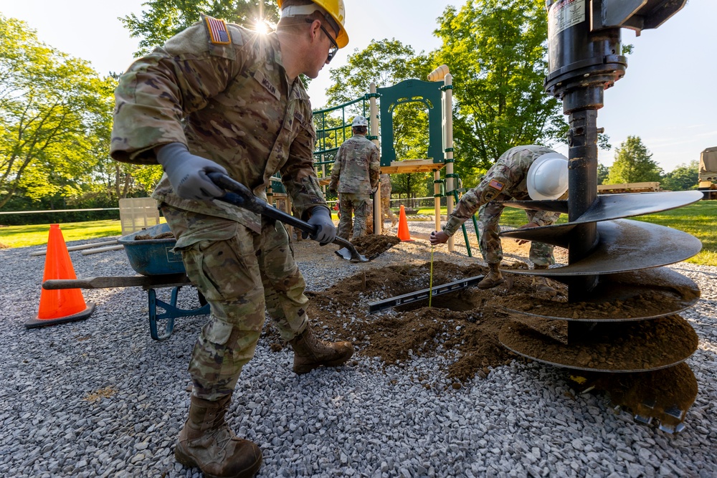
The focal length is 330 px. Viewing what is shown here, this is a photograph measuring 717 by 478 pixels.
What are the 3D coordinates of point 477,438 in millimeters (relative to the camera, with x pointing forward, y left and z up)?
(1646, -597, -1001)

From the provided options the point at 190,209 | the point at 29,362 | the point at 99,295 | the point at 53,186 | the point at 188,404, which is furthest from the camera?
the point at 53,186

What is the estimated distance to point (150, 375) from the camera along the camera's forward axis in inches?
95.5

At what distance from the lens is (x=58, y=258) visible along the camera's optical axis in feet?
12.3

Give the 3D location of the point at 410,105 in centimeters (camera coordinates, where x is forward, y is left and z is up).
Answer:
(1795, -284, 728)

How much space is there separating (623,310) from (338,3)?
2159 mm

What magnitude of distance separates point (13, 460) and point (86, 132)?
19.6 meters

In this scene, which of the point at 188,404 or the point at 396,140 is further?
the point at 396,140

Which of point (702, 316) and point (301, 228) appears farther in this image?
point (702, 316)

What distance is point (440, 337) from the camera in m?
2.74

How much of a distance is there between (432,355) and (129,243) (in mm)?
2553

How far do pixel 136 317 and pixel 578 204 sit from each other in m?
4.25

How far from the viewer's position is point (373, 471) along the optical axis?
1.51m

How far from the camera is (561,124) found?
44.9 ft

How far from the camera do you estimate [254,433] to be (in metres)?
1.78

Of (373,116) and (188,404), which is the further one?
(373,116)

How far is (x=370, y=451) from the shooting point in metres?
1.61

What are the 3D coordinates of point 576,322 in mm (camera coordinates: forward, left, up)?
(1939, -1283, -495)

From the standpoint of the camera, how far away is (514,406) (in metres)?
1.85

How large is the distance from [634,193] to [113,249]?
10.9m

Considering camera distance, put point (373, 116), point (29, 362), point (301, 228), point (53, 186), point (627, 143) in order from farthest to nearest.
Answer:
point (627, 143) → point (53, 186) → point (373, 116) → point (29, 362) → point (301, 228)

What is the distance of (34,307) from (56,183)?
72.4 feet

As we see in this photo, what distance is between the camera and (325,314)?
340cm
